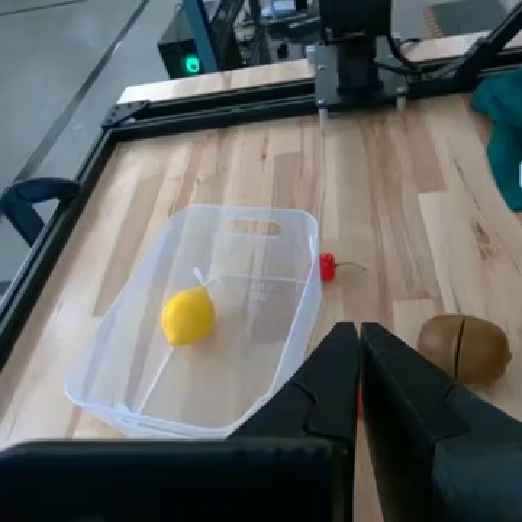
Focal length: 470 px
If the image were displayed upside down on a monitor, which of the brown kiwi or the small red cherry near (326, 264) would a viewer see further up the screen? The brown kiwi.
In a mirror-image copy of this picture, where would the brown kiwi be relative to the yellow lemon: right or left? Left.
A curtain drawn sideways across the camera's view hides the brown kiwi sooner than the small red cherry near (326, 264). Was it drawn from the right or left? Right.
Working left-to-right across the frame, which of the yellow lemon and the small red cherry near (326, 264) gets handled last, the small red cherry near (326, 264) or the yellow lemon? The small red cherry.
